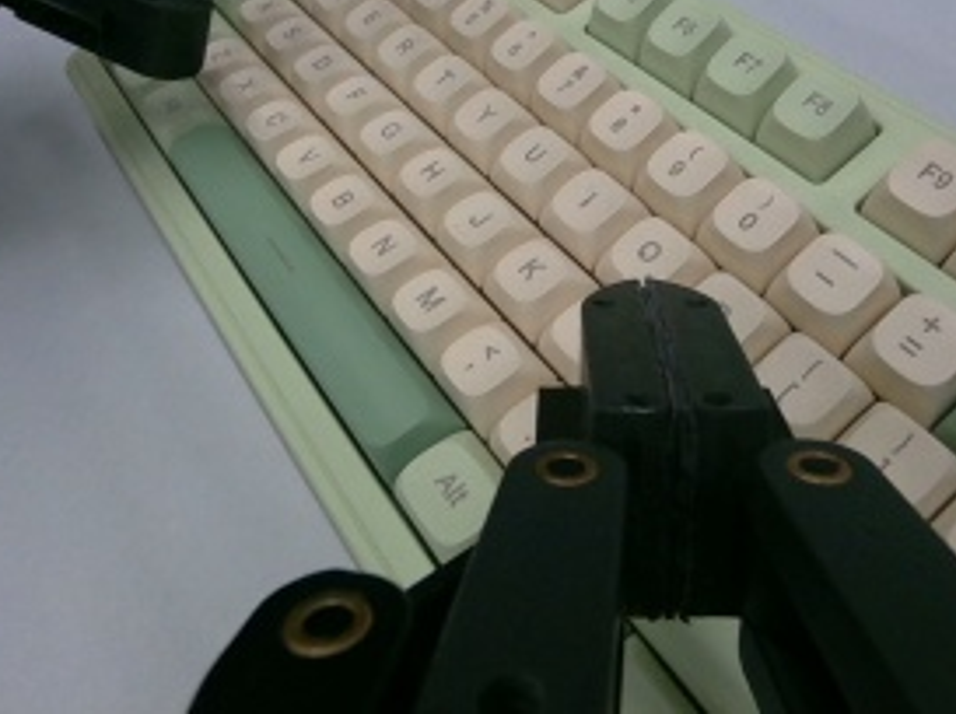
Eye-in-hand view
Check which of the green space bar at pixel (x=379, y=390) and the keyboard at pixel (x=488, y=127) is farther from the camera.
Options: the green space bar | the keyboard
the keyboard
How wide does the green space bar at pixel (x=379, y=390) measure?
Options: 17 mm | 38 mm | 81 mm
17 mm
